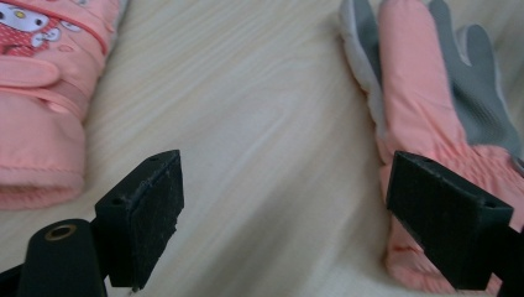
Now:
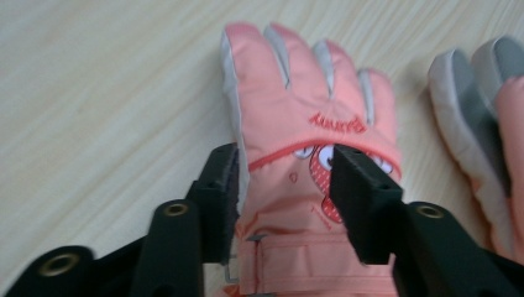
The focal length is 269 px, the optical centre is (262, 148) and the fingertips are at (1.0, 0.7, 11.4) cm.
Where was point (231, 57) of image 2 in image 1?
out of view
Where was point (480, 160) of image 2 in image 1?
[367, 70]
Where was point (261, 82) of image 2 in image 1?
out of view
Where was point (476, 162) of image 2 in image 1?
[365, 73]
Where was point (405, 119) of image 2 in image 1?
[320, 52]
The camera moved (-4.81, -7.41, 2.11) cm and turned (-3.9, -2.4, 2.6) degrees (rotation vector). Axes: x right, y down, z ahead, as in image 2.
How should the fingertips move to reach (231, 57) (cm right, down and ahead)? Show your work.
Match in image 1: out of view, so can't triangulate
Estimated depth ≈ 15.7 cm
Right of the camera = (x − centre x) × depth ÷ focal length = (231 − 262) × 15.7 ÷ 269 = -1.8 cm
Down from the camera = (y − centre y) × depth ÷ focal length = (57 − 148) × 15.7 ÷ 269 = -5.3 cm
Offset = (right, down, depth) − fingertips = (-1.8, -5.3, 15.7) − (1.0, 0.7, 11.4) = (-2.8, -6.0, 4.3) cm
Would closing now pinch that exact spot? no
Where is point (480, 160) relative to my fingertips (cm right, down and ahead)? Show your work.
Match in image 1: (367, 70)
Lens distortion: small
Corrected for the turn = (367, 70) rotated by (3.9, 2.4, -2.6) degrees = (379, 43)
Shift in y = 43 − 160 = -117 px
Pixels from centre = 43 − 148 = -105 px
Depth = (focal length × move down − pixels from centre × move ahead) ÷ shift = (269 × (-7.41) − (-105) × 2.11) ÷ (-117) = (-1993.29 − (-221.55)) ÷ (-117) = -1771.74 ÷ (-117) = 15.1 cm
Right of the camera ≈ 12.4 cm
Down from the camera ≈ 0.7 cm
Offset = (right, down, depth) − fingertips = (12.4, 0.7, 15.1) − (1.0, 0.7, 11.4) = (11.4, 0.0, 3.7) cm
Would closing now pinch that exact spot? no
